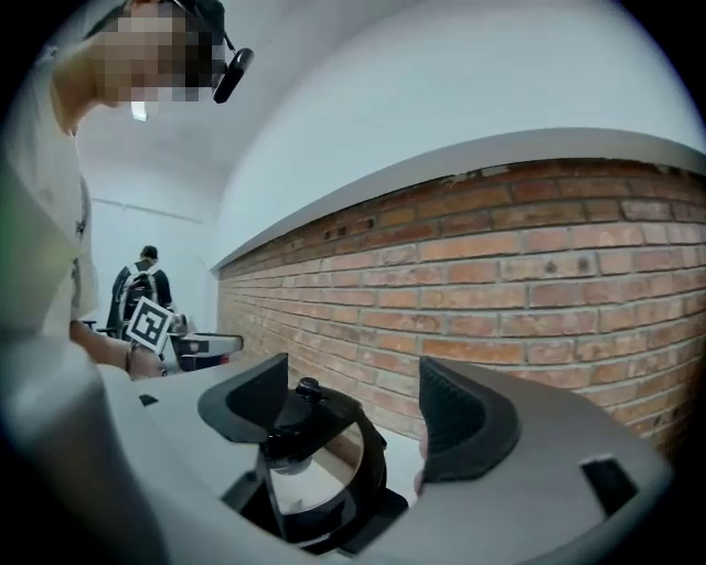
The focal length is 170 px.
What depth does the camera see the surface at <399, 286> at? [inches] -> about 16.6 in
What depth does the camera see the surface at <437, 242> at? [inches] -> about 14.7 in
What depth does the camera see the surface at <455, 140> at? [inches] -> about 8.9 in
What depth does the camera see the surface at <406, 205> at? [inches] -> about 17.0 in
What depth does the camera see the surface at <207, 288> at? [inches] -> about 77.7 in
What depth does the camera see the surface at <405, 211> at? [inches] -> about 17.0 in
